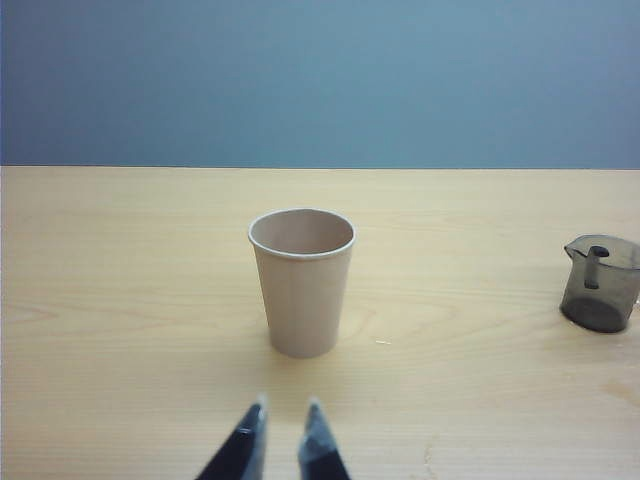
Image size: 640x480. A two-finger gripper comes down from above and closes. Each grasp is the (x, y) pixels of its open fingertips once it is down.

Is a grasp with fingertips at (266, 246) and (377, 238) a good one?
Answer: No

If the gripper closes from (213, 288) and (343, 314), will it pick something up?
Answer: No

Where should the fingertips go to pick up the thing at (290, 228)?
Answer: [[239, 267], [365, 263]]

